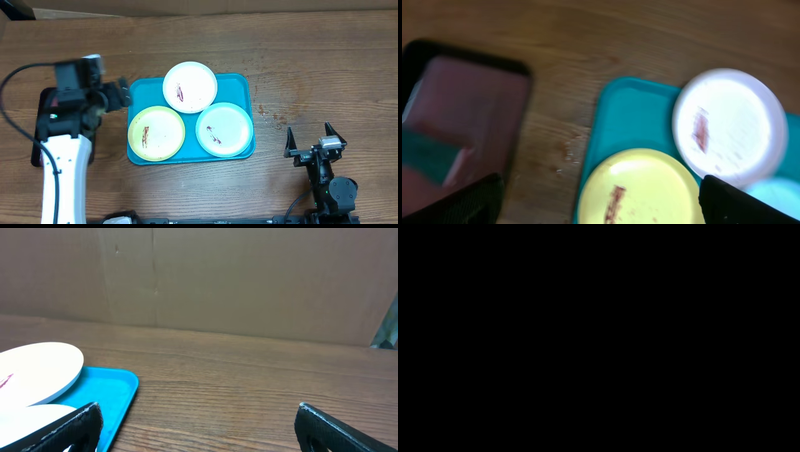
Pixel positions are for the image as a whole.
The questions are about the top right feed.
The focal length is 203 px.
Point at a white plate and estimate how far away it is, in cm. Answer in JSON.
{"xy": [728, 124], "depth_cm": 33.5}
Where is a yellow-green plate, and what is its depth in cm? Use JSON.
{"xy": [641, 186], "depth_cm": 31.2}
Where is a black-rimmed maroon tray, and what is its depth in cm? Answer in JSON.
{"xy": [470, 106], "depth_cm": 31.1}
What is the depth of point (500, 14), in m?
0.349
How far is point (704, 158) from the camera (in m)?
0.327
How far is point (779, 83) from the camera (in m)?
0.377
